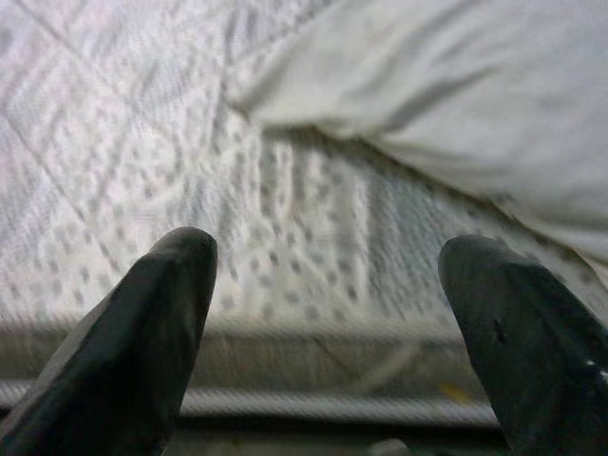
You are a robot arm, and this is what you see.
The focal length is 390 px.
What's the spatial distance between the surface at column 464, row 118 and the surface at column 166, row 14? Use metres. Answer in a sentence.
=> The actual distance between the surface at column 464, row 118 and the surface at column 166, row 14 is close to 0.415 metres.
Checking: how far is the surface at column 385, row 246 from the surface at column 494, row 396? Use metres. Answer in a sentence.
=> distance from the surface at column 385, row 246 to the surface at column 494, row 396 is roughly 0.195 metres
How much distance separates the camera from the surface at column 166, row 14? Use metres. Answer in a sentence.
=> Looking through the camera, the surface at column 166, row 14 is about 0.475 metres away.
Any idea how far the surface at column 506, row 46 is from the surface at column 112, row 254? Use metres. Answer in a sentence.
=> The Euclidean distance from the surface at column 506, row 46 to the surface at column 112, row 254 measures 0.295 metres.
